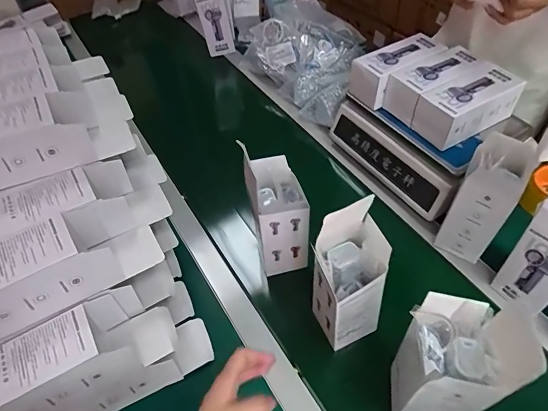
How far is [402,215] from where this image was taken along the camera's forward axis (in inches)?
28.42

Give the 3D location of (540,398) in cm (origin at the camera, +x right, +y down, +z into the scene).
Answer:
(37.5, 27.2, 56.7)

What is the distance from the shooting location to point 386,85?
0.690 metres

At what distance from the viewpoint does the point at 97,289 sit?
494 millimetres

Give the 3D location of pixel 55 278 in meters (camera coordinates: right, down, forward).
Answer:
(-0.246, 0.083, 0.453)

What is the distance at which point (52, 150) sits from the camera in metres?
0.511

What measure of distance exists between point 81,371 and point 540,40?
0.896 m

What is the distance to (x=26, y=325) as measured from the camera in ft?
1.520

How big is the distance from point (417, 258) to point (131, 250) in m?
0.485

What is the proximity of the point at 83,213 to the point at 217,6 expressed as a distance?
0.717 meters

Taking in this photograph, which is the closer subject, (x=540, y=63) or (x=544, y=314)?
(x=544, y=314)

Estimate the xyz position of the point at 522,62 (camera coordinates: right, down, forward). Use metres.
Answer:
(0.470, -0.271, 0.761)

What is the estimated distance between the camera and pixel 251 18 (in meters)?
1.093

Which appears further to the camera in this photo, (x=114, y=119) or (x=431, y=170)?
(x=431, y=170)

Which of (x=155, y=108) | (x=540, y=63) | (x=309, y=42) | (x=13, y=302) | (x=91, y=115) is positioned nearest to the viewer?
(x=13, y=302)

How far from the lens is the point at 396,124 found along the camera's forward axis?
710mm

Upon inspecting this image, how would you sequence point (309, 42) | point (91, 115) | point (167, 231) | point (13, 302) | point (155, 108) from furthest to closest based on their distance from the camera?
1. point (155, 108)
2. point (309, 42)
3. point (167, 231)
4. point (91, 115)
5. point (13, 302)

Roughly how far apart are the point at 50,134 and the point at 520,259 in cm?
63.2

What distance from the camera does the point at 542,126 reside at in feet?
2.611

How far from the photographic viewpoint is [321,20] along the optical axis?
3.229 ft

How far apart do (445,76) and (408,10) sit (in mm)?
957

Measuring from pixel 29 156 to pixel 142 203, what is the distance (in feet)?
0.500

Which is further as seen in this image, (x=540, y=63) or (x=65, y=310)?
(x=540, y=63)
